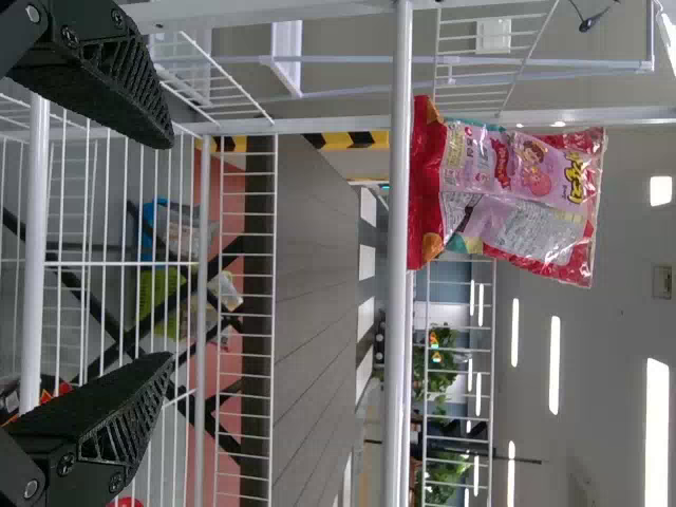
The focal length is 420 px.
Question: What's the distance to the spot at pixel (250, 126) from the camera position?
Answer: ~51.9 cm

